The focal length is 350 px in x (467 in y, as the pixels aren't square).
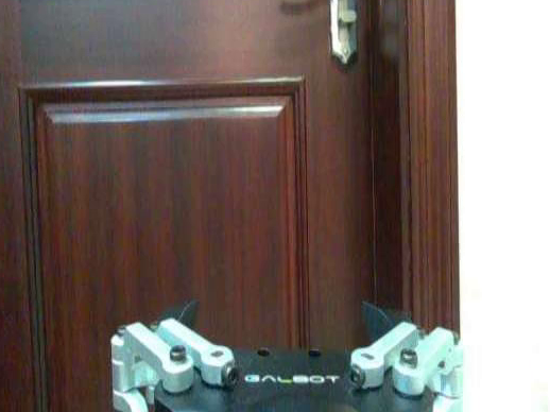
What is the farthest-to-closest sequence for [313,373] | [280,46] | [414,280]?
[280,46] > [414,280] > [313,373]

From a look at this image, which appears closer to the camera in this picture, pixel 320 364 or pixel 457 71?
pixel 320 364

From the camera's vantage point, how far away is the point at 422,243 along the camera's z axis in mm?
510

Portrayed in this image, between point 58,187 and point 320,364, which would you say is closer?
point 320,364

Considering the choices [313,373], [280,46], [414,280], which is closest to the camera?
[313,373]

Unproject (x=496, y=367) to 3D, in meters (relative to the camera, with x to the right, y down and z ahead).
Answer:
(0.342, 0.187, 0.543)

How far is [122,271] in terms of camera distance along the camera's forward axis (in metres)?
0.571

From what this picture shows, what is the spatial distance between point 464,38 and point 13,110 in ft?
2.305

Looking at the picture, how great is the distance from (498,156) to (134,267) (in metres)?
0.592

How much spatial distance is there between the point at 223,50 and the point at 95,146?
242 millimetres

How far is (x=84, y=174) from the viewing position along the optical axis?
1.816ft

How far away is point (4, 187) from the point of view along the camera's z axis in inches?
21.00

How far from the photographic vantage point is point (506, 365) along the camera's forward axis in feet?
1.790

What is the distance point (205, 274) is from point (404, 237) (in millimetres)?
324

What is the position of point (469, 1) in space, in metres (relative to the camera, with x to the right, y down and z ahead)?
(0.293, -0.230, 0.519)

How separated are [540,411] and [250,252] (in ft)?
1.628

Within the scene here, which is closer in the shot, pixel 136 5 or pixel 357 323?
pixel 136 5

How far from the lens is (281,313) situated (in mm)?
615

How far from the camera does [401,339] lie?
0.495 feet

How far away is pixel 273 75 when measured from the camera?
588 millimetres

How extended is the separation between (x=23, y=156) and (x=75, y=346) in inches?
9.66

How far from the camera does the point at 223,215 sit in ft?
1.939

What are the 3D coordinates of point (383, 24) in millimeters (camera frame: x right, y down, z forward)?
(177, -220, 559)
